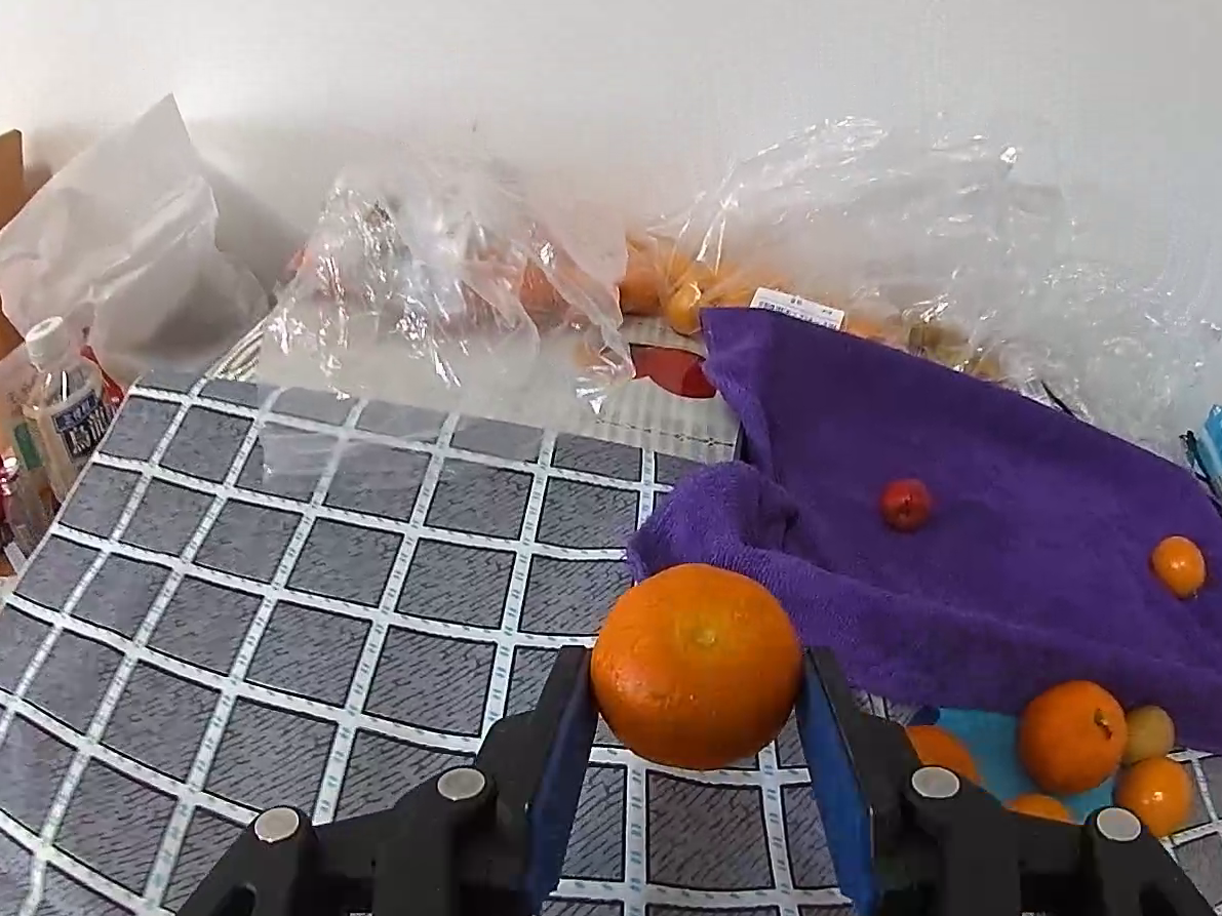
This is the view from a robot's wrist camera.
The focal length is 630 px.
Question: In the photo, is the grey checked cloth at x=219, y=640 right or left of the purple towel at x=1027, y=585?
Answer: left

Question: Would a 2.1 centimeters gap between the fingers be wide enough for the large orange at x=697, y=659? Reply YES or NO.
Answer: NO

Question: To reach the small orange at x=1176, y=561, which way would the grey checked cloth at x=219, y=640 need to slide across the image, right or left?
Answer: right

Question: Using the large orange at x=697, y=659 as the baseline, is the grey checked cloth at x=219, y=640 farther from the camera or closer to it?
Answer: farther

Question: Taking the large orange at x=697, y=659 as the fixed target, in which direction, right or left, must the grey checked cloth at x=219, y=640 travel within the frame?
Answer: right

